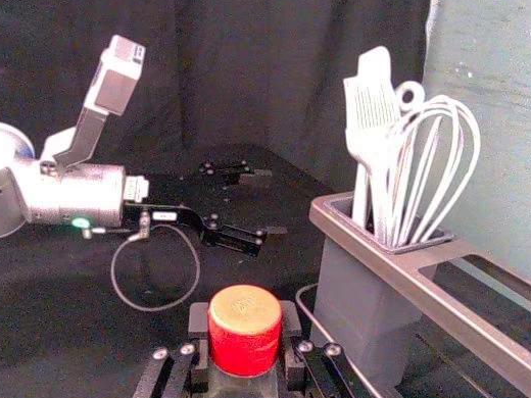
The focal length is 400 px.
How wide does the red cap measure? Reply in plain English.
Just about 0.025 m.
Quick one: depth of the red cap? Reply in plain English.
That's 0.130 m.
